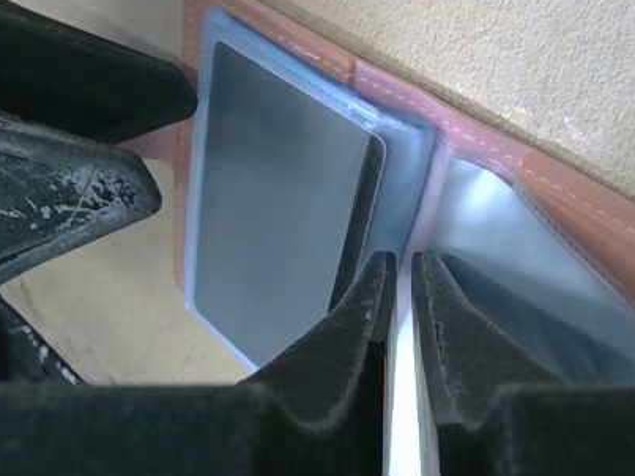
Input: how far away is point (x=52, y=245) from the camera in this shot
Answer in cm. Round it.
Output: That's 14 centimeters.
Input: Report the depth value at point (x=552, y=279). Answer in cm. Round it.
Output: 12 centimeters, roughly.
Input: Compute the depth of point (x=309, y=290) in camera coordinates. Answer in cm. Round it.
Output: Its depth is about 17 centimeters.
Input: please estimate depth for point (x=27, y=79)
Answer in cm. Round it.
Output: Around 17 centimeters.
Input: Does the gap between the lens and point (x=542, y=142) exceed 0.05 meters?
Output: yes
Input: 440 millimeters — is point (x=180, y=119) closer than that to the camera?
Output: yes
